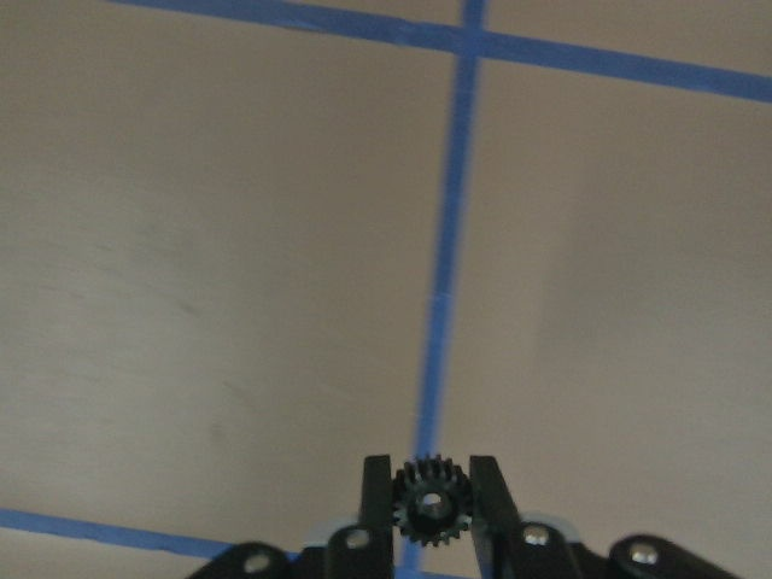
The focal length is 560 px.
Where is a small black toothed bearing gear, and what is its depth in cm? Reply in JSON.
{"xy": [432, 491], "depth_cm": 13.7}
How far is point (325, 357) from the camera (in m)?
0.246
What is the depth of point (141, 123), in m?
0.231
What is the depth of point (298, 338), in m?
0.245
